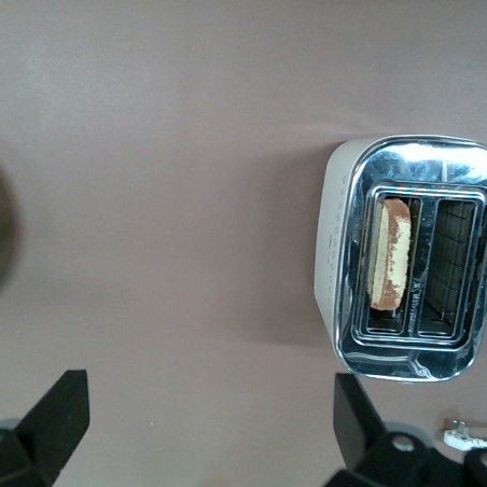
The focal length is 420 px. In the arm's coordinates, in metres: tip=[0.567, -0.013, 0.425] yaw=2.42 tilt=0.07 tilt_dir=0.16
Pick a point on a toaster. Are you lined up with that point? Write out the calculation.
Toaster: at (447, 180)
Where the gripper would land: (246, 220)
Error right in the image ≈ 0.192 m
Error up in the image ≈ 0.063 m
Image right, in the arm's axes = (cos(yaw), sin(yaw)) = (cos(2.42), sin(2.42)) = (-0.751, 0.661)
Image up, in the arm's axes = (-sin(yaw), cos(yaw)) = (-0.661, -0.751)
Move = error right × image right + error up × image up = 0.192 × (-0.751, 0.661) + 0.063 × (-0.661, -0.751) = (-0.186, 0.080) m
Goal = tip + move = (0.567, -0.013) + (-0.186, 0.080) = (0.381, 0.067) m
Length of the move = √((-0.186)² + 0.080²) = 0.202 m
Lined up (within 0.02 m)? 0.202 ≥ 0.02, so no
